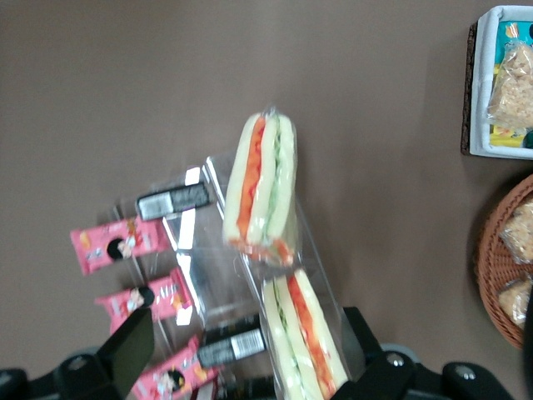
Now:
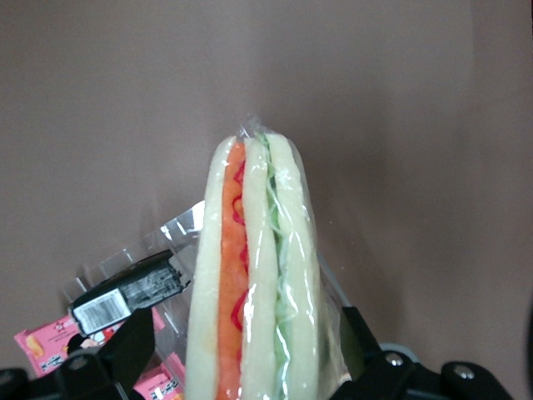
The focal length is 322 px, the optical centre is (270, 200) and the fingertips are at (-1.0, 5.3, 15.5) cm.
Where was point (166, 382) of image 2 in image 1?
[171, 284]
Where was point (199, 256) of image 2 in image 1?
[234, 165]
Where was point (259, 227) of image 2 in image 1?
[270, 154]
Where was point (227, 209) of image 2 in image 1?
[253, 146]
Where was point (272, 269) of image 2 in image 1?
[274, 174]
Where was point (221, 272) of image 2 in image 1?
[246, 172]
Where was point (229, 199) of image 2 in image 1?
[254, 142]
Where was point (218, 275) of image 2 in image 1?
[244, 173]
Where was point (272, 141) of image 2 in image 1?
[281, 119]
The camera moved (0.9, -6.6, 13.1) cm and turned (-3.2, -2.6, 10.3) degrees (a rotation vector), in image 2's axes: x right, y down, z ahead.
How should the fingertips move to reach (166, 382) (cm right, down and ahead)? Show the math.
Match in image 1: (171, 284)
Lens distortion: small
Without the rotation = (171, 284) rotated by (3.2, 2.6, -10.3) degrees = (202, 279)
Shift in y = 279 - 382 = -103 px
Pixels from centre = 279 - 200 = 79 px
Depth = (focal length * move down - pixels from centre * move ahead) / shift = (322 * (-6.6) - 79 * 13.1) / (-103) = (-2125.2 - 1034.9) / (-103) = -3160.1 / (-103) = 30.7 cm
Right of the camera ≈ -10.0 cm
Down from the camera ≈ 17.5 cm
From the fingertips = (right, down, depth) - fingertips = (-10.0, 17.5, 30.7) - (-1.0, 5.3, 15.5) = (-9.0, 12.2, 15.2) cm
Between the fingers? no
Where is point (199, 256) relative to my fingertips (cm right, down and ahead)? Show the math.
Match in image 1: (234, 165)
Lens distortion: small
Without the rotation = (234, 165) rotated by (3.2, 2.6, -10.3) degrees = (241, 153)
Shift in y = 153 - 256 = -103 px
Pixels from centre = 153 - 200 = -47 px
Depth = (focal length * move down - pixels from centre * move ahead) / shift = (322 * (-6.6) - (-47) * 13.1) / (-103) = (-2125.2 - (-615.7)) / (-103) = -1509.5 / (-103) = 14.7 cm
Right of the camera = (x - centre x) * depth / focal length = (199 - 270) * 14.7 / 322 = -3.2 cm
Down from the camera = (y - centre y) * depth / focal length = (256 - 200) * 14.7 / 322 = 2.6 cm
From the fingertips = (right, down, depth) - fingertips = (-3.2, 2.6, 14.7) - (-1.0, 5.3, 15.5) = (-2.2, -2.7, -0.8) cm
Between the fingers? no
